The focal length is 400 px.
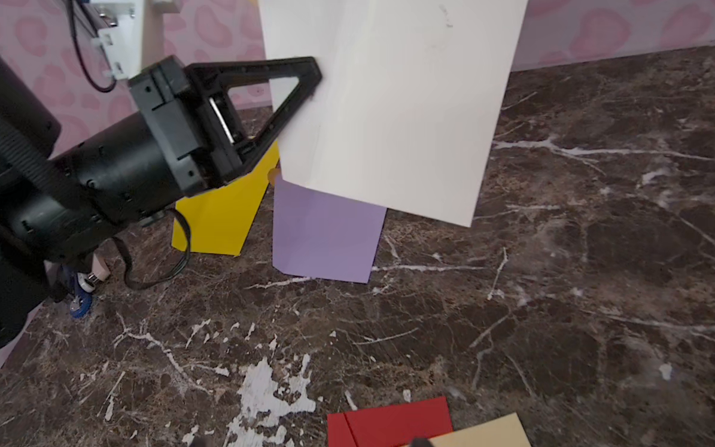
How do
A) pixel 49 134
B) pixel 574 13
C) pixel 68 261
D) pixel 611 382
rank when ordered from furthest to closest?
pixel 574 13
pixel 611 382
pixel 68 261
pixel 49 134

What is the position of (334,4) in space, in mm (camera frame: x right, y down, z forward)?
(-16, -132, 264)

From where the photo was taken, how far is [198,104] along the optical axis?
0.227m

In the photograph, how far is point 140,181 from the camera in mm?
222

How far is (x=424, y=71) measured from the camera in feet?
0.864

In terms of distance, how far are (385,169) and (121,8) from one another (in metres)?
0.182

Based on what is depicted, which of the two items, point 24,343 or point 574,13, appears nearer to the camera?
point 574,13

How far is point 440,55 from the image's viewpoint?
26.2 centimetres

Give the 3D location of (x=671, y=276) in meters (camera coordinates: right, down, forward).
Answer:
(0.251, 0.041, 0.363)

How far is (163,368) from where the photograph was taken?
0.463 meters

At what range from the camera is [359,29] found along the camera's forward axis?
266 mm

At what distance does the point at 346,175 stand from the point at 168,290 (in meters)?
0.386

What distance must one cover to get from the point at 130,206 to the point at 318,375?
9.90 inches

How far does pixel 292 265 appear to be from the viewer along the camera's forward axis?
49.0 cm

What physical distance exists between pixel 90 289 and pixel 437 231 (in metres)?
0.525

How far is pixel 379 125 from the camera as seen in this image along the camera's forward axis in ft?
0.878

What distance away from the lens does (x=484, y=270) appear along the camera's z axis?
41.2cm

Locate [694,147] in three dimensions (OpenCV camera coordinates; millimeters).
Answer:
(309, -65, 421)

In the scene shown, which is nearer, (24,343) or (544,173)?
(544,173)

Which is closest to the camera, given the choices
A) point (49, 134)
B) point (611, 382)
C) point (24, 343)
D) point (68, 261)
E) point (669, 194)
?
point (49, 134)

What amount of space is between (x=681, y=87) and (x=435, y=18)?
13.55 inches

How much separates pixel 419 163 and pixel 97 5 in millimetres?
211

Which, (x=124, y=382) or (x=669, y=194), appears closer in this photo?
(x=669, y=194)
